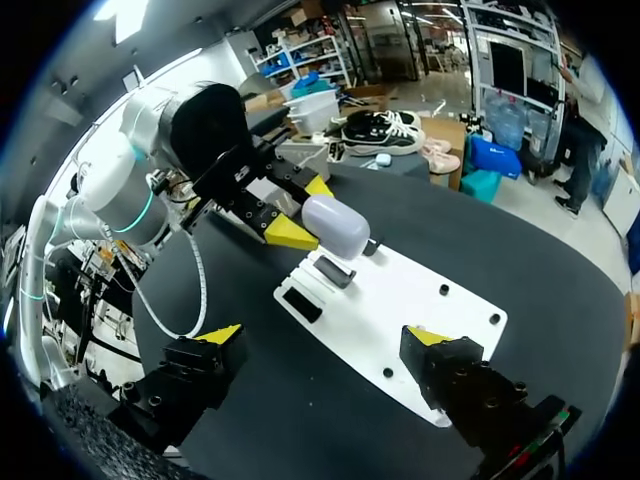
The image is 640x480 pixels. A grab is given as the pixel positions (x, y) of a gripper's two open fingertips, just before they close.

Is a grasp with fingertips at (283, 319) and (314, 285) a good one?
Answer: Yes

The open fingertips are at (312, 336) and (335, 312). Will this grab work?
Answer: No

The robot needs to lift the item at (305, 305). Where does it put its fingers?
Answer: [[294, 319], [315, 296]]

